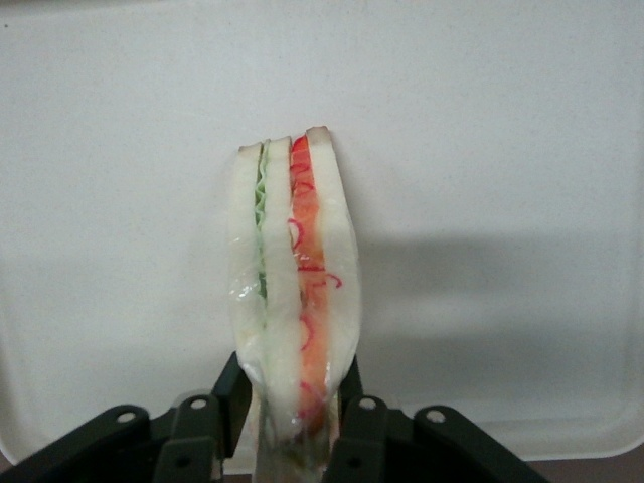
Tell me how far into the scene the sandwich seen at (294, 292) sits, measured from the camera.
14.1 cm
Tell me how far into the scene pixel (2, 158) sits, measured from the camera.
20.6 cm
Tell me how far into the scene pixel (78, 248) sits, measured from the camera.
21.5 cm
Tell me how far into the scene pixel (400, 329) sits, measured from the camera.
21.6 cm
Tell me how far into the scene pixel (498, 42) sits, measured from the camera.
18.6 cm
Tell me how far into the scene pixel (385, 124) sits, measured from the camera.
19.6 cm
